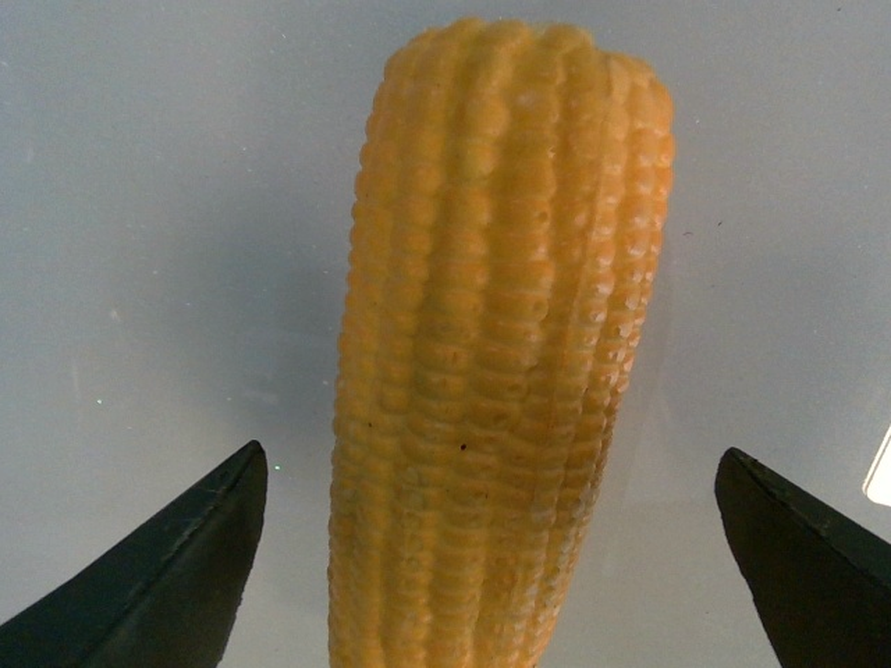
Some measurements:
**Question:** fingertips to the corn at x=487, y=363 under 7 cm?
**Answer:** yep

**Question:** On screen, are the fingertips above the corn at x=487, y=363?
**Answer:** nope

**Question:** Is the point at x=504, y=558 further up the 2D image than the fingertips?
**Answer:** nope

